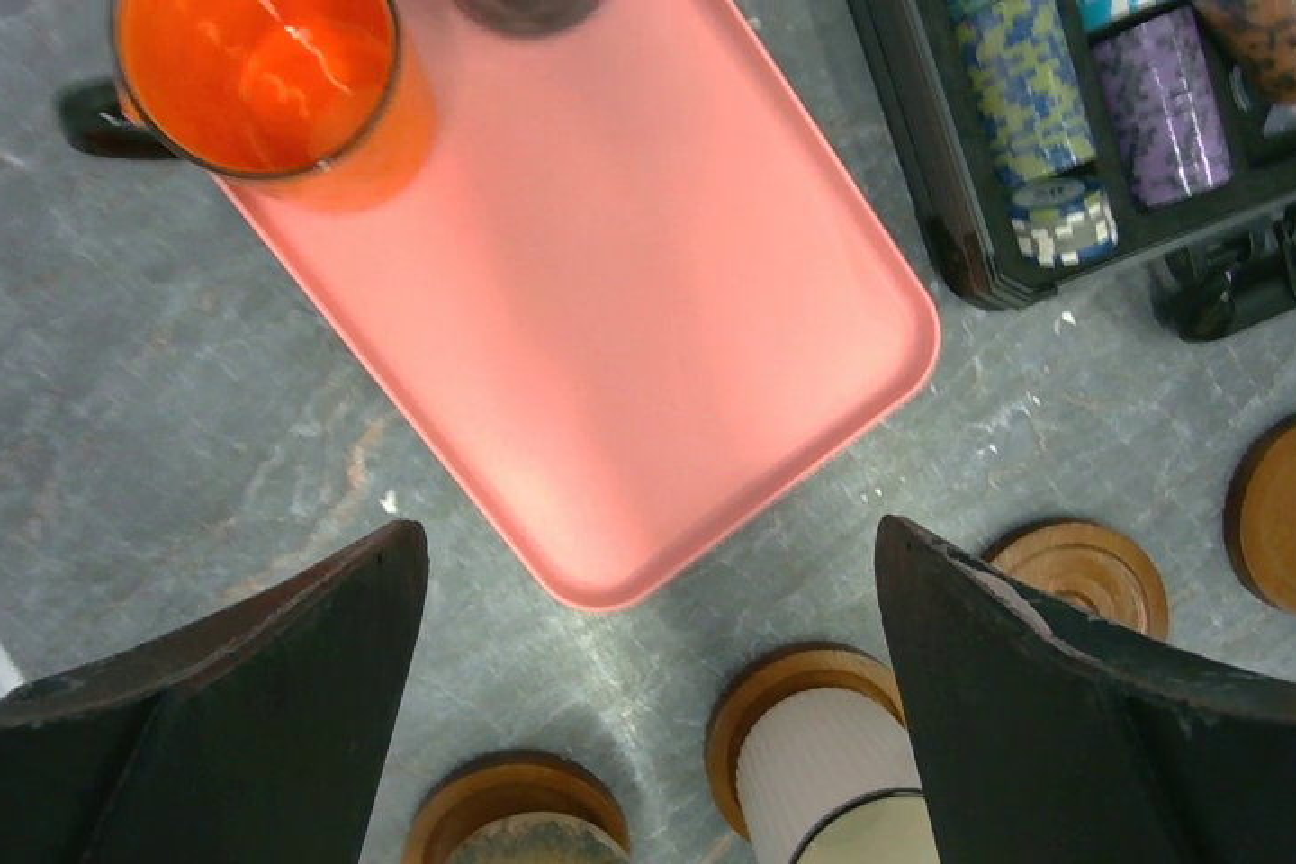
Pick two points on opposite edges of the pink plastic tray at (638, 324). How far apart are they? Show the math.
True size ≈ 22.3 cm
Edge pixels: (396, 406), (793, 89)
Size in pixels = √((793 - 396)² + (406 - 89)²) = 508 px
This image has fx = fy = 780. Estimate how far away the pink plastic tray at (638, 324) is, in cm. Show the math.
Distance = focal length × true size / size in pixels = 780 × 22.3 / 508 = 34.2 cm
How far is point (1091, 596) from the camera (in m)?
0.383
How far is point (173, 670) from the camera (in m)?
0.078
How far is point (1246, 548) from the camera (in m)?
0.387
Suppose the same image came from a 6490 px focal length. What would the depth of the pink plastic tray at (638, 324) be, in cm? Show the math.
Distance = focal length × true size / size in pixels = 6490 × 22.3 / 508 = 284.9 cm
